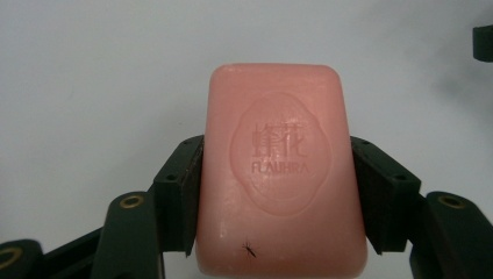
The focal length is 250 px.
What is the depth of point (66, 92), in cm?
17.5
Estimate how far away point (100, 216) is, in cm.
14.0
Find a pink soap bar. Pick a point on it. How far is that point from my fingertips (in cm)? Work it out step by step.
Where the fingertips would meet: at (268, 156), depth ≈ 11.4 cm
Pink soap bar: at (281, 229), depth ≈ 7.3 cm
Ahead = object depth − fingertip depth = 7.3 − 11.4 = -4.1 cm
Right of the fingertips ≈ 0.1 cm
Down from the fingertips ≈ 1.9 cm
Total distance = √(ahead² + right² + down²) = √((-4.1)² + 0.1² + 1.9²) = 4.5 cm
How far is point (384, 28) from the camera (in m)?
0.214
